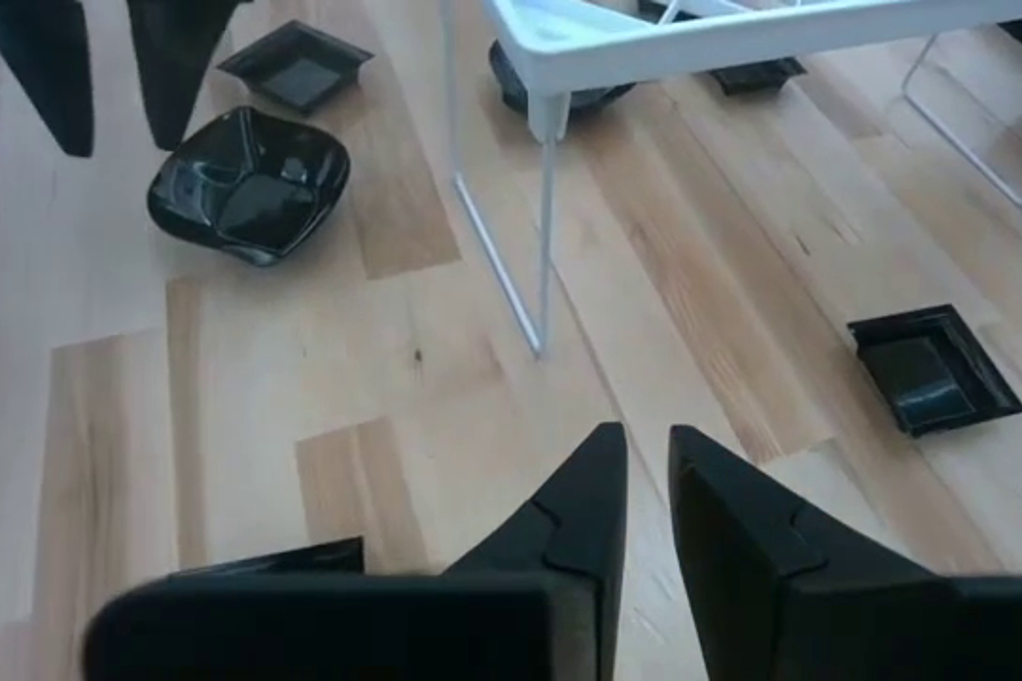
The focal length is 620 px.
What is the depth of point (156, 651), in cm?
3.6
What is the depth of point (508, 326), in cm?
29.9
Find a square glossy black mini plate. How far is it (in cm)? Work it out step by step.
Location: (939, 381)
Endpoints: (901, 314), (966, 425)
Size in pixels = √((966 - 901)² + (425 - 314)²) = 129 px
Actual size ≈ 5.9 cm
Depth = focal length · actual size / size in pixels = 620 · 5.9 / 129 = 28.4 cm
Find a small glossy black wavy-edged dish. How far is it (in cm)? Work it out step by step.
Location: (245, 190)
Endpoints: (170, 157), (329, 211)
Size in pixels = √((329 - 170)² + (211 - 157)²) = 168 px
Actual size ≈ 8.1 cm
Depth = focal length · actual size / size in pixels = 620 · 8.1 / 168 = 29.9 cm
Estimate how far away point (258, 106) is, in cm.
36.6
